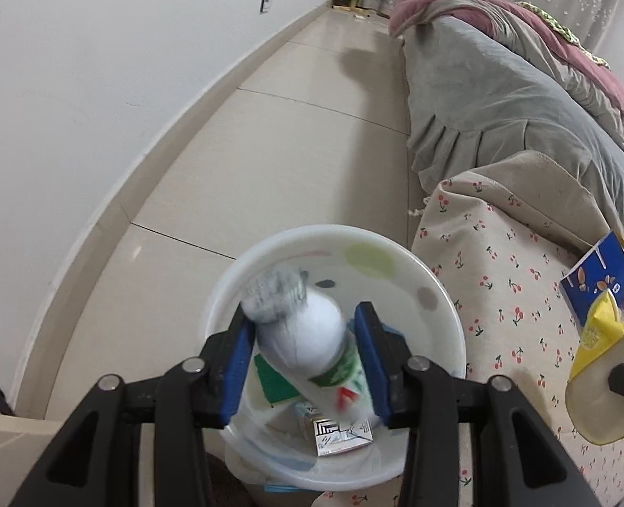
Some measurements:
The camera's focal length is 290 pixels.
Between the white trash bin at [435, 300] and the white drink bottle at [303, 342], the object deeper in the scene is the white trash bin.
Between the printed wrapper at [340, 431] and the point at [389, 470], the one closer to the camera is the point at [389, 470].
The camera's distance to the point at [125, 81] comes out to 36 centimetres.
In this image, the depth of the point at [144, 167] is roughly 51 centimetres.
